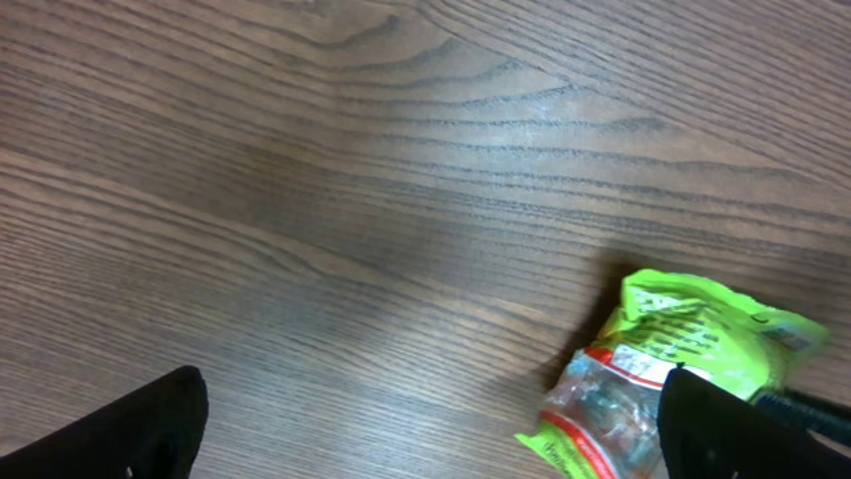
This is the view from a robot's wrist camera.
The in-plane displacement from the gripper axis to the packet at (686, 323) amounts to 5.1 inches right and 2.3 inches down.
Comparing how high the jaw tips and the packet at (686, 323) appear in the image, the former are lower.
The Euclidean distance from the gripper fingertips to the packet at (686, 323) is 6.9 inches.
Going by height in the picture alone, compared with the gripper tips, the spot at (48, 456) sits lower.
